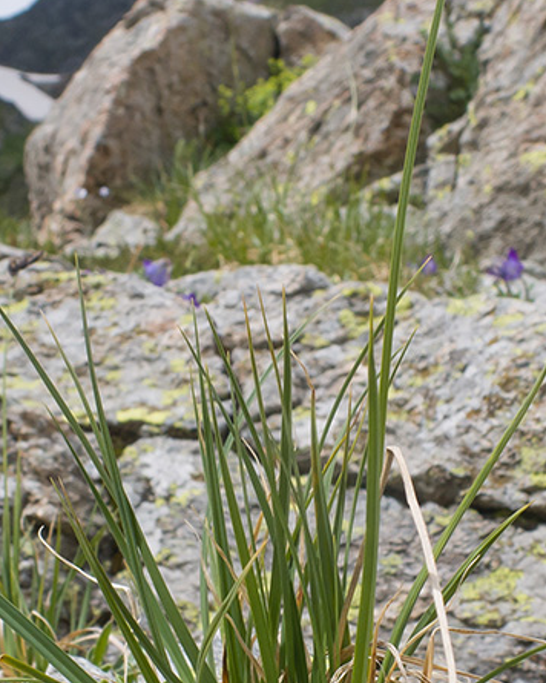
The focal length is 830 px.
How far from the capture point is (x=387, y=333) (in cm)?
110

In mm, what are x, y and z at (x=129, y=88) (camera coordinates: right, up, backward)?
(-1622, 2846, -9721)

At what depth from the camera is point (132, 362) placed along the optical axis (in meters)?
3.67

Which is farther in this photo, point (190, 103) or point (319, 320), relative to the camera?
point (190, 103)

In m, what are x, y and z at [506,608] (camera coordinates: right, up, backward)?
(0.71, -0.82, -2.49)

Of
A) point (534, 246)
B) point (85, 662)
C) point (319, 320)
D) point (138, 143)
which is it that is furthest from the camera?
point (138, 143)

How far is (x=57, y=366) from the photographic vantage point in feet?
11.7

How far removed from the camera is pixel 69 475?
10.7ft

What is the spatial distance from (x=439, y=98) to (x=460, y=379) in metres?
4.09

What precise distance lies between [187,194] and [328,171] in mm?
1738

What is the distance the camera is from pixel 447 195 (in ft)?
18.5

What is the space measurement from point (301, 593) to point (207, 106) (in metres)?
9.45

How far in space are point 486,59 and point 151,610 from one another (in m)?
6.15

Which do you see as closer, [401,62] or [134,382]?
[134,382]

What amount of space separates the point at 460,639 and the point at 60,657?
143 centimetres

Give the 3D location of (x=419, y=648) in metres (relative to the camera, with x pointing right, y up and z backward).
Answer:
(0.35, -0.74, -1.96)

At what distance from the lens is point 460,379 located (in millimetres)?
3106

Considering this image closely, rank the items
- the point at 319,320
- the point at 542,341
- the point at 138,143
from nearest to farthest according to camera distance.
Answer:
the point at 542,341 → the point at 319,320 → the point at 138,143

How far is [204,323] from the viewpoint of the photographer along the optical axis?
12.7 feet

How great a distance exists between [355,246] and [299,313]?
4.39 feet

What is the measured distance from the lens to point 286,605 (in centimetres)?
130

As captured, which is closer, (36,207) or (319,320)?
(319,320)

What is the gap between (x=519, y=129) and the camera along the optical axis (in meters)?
5.31
